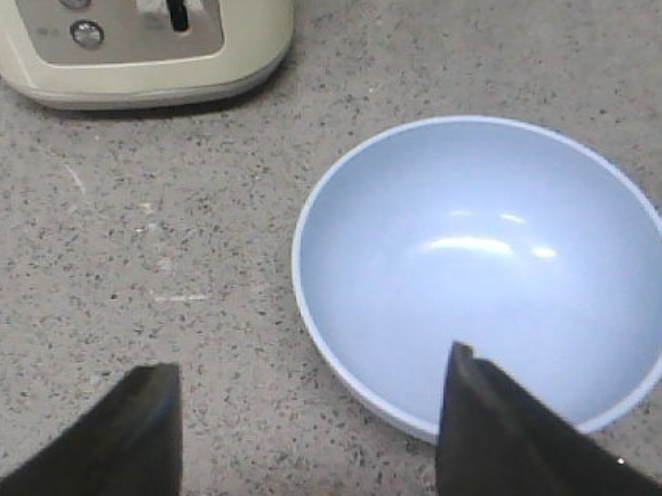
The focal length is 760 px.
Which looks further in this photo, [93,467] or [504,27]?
[504,27]

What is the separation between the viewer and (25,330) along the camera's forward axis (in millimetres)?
317

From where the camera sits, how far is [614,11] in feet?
1.382

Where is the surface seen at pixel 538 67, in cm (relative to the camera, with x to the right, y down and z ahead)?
(10.8, -9.4, 39.8)

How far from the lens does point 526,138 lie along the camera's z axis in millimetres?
306

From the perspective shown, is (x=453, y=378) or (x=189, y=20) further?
(x=189, y=20)

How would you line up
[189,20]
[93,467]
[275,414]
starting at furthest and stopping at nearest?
[189,20] > [275,414] > [93,467]

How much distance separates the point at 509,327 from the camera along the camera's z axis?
0.315m

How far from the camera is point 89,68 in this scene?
1.121 feet

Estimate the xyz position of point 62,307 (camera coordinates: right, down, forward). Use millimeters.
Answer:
(-115, 25, 323)

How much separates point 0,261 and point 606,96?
0.987 feet

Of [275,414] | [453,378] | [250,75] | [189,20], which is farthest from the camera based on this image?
[250,75]

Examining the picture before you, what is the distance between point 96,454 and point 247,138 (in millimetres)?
300

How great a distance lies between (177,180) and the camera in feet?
1.182

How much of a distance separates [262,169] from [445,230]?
0.308 feet

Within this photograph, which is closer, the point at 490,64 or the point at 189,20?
the point at 189,20

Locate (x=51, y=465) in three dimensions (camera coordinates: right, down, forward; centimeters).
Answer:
(-3.0, 2.4, 8.2)

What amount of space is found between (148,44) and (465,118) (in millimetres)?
143

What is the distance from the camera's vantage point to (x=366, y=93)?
390 mm

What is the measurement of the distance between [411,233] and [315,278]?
6.0 cm

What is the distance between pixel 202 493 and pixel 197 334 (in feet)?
0.215

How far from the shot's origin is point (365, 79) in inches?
15.57

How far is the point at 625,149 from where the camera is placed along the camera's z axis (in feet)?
1.207
